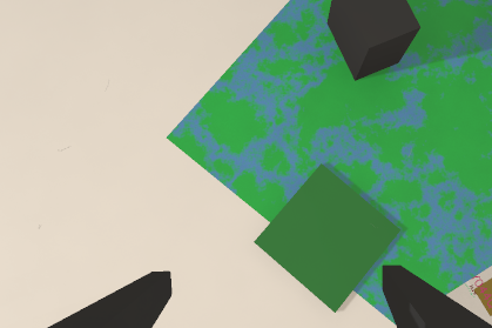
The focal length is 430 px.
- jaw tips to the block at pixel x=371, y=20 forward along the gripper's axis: 10.9 cm
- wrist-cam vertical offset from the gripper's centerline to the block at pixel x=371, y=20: 10.6 cm up
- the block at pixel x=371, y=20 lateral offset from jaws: 4.6 cm to the right
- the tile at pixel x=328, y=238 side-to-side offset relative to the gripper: 2.4 cm to the right
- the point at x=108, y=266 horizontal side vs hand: left
